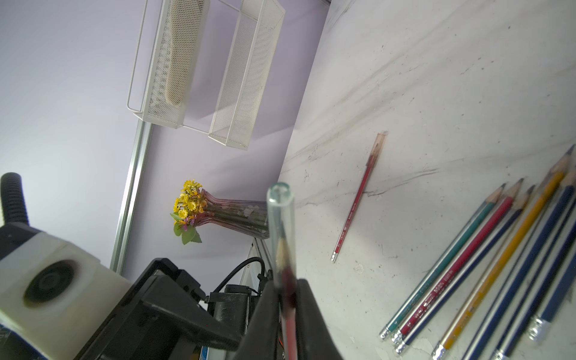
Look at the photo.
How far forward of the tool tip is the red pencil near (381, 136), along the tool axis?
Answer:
0.223 meters
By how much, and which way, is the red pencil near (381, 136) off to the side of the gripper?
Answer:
right: 0.137 meters
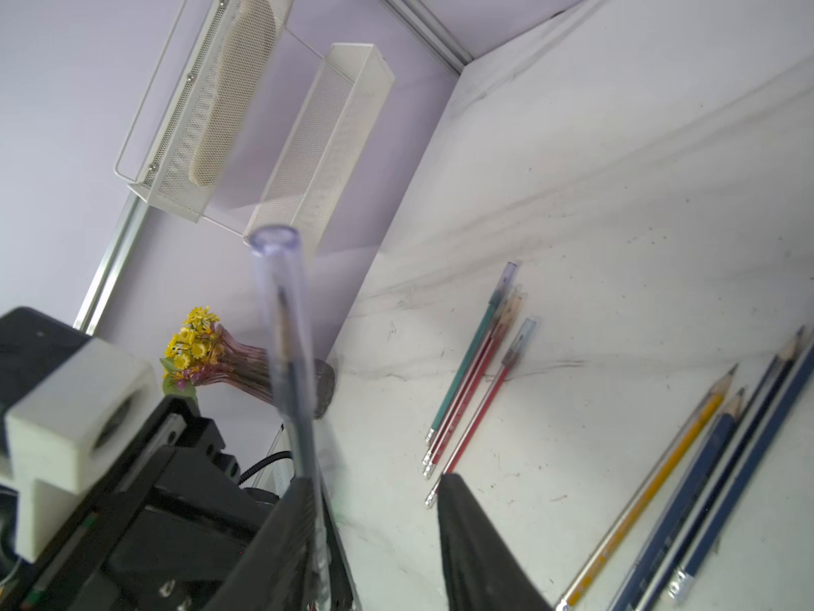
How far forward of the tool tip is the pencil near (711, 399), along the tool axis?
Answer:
0.092 meters
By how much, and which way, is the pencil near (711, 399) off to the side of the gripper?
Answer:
right: 0.196 meters
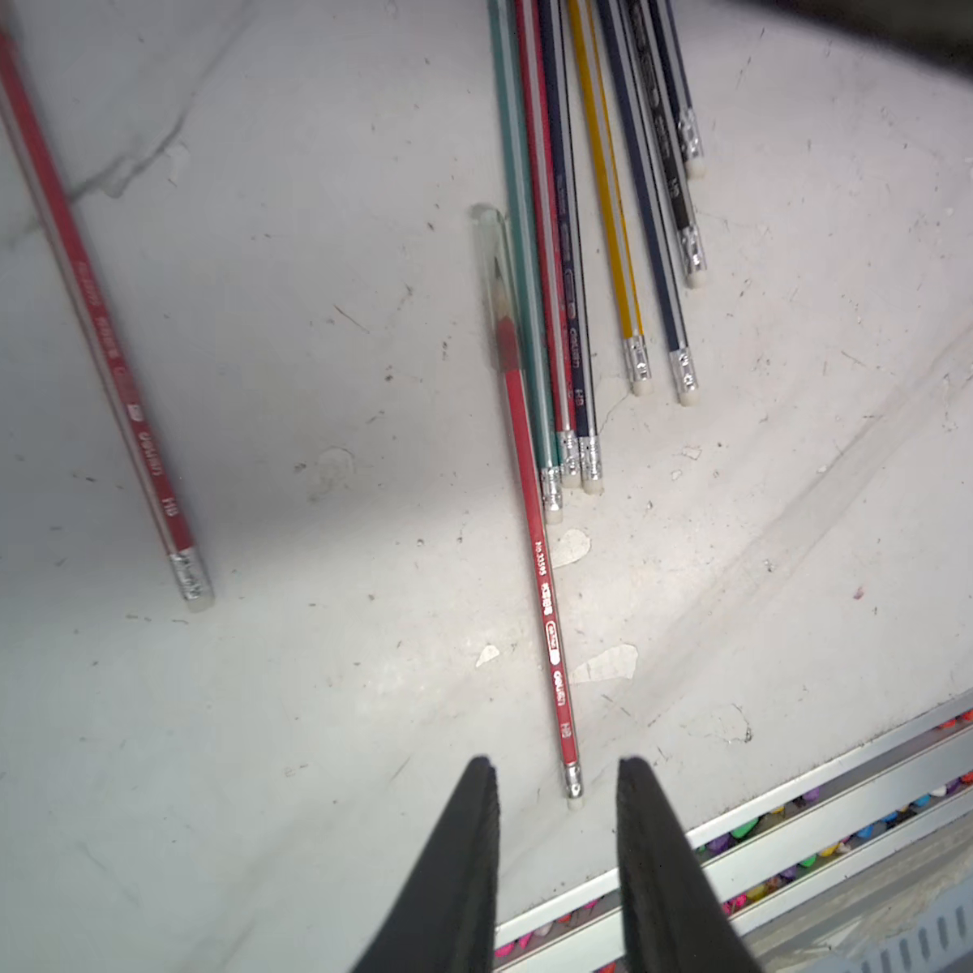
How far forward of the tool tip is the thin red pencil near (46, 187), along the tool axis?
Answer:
0.108 meters
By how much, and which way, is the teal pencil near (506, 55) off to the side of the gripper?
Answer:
left: 0.019 meters
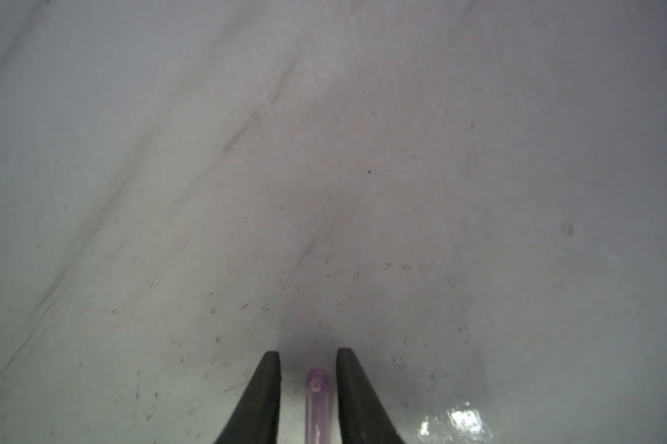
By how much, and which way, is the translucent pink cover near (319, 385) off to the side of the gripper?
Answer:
right: 0.005 meters
